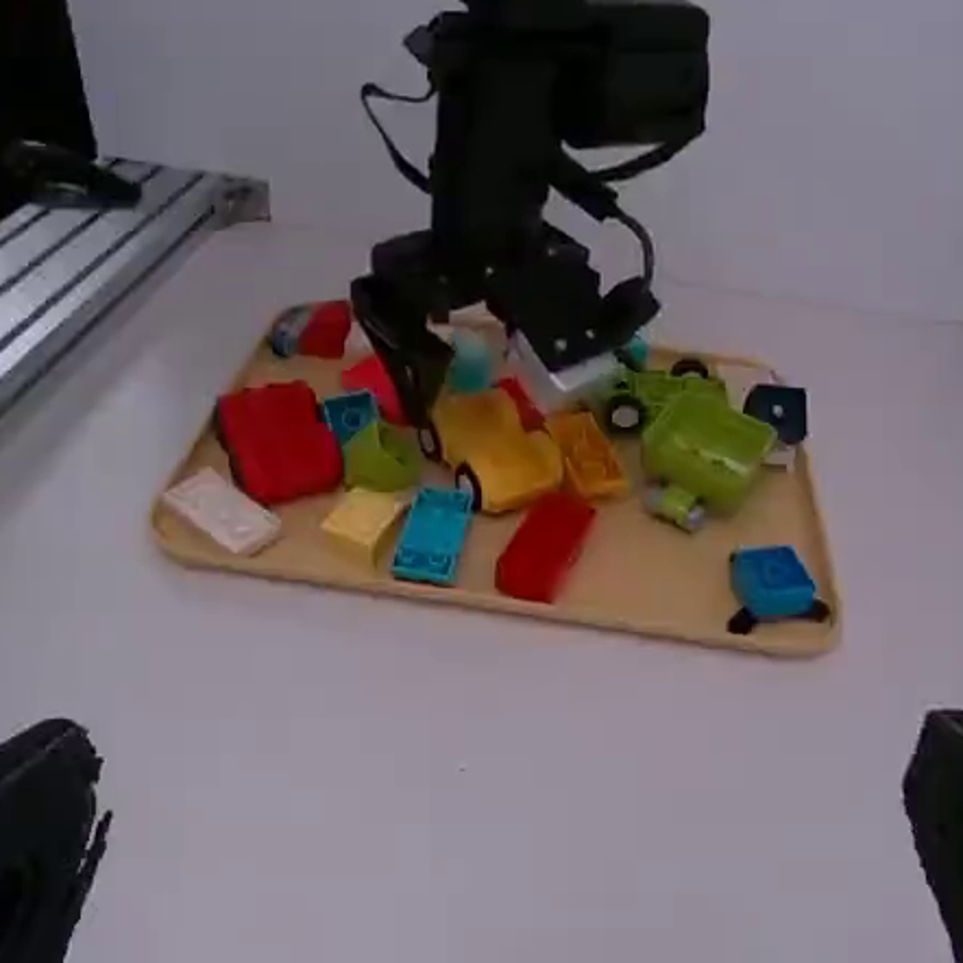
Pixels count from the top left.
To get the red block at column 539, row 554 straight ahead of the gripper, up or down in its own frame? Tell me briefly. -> Move down.
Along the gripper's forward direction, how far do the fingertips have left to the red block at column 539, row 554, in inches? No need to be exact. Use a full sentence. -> The forward offset of the red block at column 539, row 554 from the gripper's fingertips along the tool axis is 12 inches.
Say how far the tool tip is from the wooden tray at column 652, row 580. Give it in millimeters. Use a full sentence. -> Right now, the wooden tray at column 652, row 580 is 387 millimeters from the gripper tips.
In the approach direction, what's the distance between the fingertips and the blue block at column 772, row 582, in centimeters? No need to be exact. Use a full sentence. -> In the gripper's forward direction, the gap from the tips to the blue block at column 772, row 582 measures 30 centimeters.
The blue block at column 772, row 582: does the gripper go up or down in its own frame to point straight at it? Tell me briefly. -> You'd move down.
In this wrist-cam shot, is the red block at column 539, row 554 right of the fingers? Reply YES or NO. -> YES
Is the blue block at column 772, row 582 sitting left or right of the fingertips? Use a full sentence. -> With respect to the fingers, the blue block at column 772, row 582 is located on the right.
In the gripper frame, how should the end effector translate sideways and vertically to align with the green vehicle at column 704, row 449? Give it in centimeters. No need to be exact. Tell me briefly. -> Move the gripper 12 centimeters right and 15 centimeters down.
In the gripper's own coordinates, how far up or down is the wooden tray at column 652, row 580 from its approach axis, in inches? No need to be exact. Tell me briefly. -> Shift 8 inches down.
